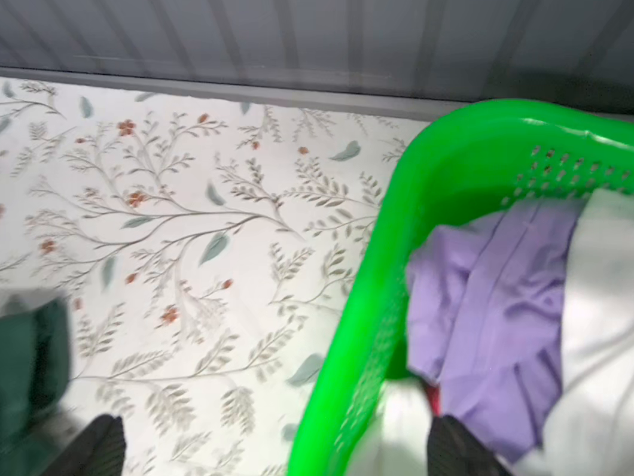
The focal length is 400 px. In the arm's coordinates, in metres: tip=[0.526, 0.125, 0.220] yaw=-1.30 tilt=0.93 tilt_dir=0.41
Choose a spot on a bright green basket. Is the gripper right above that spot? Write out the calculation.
Bright green basket: pixel (506, 150)
Spot straight below the gripper: (315, 425)
Offset right in the image ≈ 0.120 m
Offset up in the image ≈ 0.137 m
Image right, in the arm's axes = (cos(yaw), sin(yaw)) = (cos(-1.30), sin(-1.30)) = (0.267, -0.964)
Image up, in the arm's axes = (-sin(yaw), cos(yaw)) = (0.964, 0.267)
Move = offset right × image right + offset up × image up = 0.120 × (0.267, -0.964) + 0.137 × (0.964, 0.267) = (0.164, -0.079) m
Target = tip + move = (0.526, 0.125) + (0.164, -0.079) = (0.690, 0.046) m
Length of the move = √(0.164² + (-0.079)²) = 0.182 m
Lined up (within 0.02 m)? 0.182 ≥ 0.02, so no
